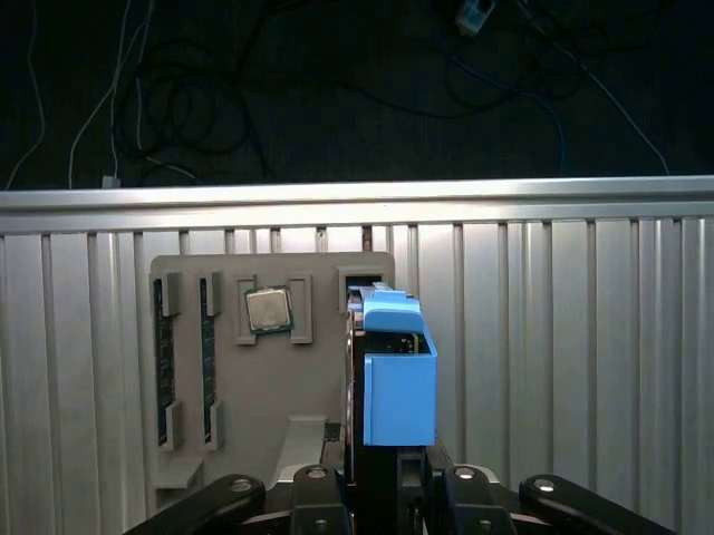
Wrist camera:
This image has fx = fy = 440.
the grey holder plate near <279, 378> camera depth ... 378 millimeters
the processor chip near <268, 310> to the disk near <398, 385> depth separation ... 252 millimeters
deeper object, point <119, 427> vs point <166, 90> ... point <166, 90>
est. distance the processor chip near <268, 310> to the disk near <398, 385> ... 266 millimeters
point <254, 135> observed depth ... 1196 millimeters
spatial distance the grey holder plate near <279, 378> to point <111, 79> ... 1186 millimeters
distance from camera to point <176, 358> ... 375 millimeters
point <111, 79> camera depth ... 1190 millimeters
